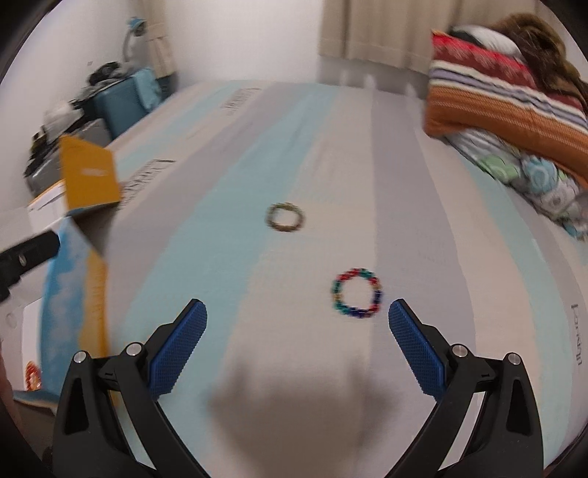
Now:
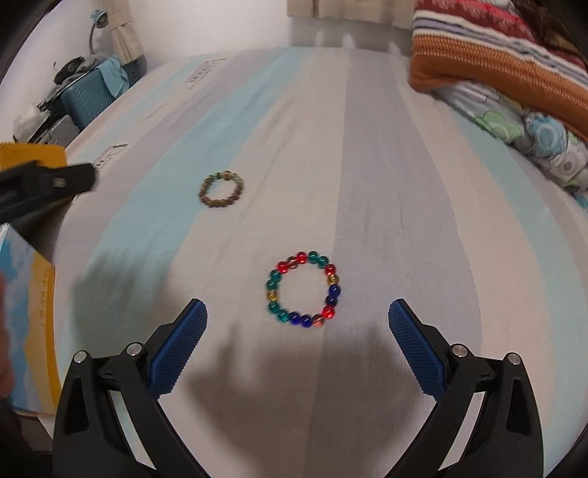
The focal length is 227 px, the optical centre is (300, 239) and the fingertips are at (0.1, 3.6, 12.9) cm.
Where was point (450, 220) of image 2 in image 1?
[453, 249]
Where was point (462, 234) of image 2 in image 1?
[461, 259]
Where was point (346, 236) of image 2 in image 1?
[382, 259]
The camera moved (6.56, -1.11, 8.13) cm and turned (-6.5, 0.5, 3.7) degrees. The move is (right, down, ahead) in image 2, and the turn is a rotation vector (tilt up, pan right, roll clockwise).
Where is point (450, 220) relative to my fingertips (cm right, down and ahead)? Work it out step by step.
In image 1: (453, 249)
Lens distortion: too large to triangulate
Estimated depth ≈ 22.2 cm
Right of the camera ≈ 17.4 cm
Down from the camera ≈ -2.2 cm
From the fingertips = (right, down, depth) - fingertips = (17.4, -2.2, 22.2) - (0.1, 3.6, 12.9) = (17.3, -5.8, 9.3) cm
Between the fingers? no
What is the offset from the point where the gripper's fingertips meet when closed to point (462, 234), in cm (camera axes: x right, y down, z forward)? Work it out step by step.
In image 1: (461, 259)
Lens distortion: too large to triangulate
Estimated depth ≈ 21.0 cm
Right of the camera ≈ 18.4 cm
Down from the camera ≈ -0.6 cm
From the fingertips = (right, down, depth) - fingertips = (18.4, -0.6, 21.0) - (0.1, 3.6, 12.9) = (18.3, -4.2, 8.1) cm
Between the fingers? no
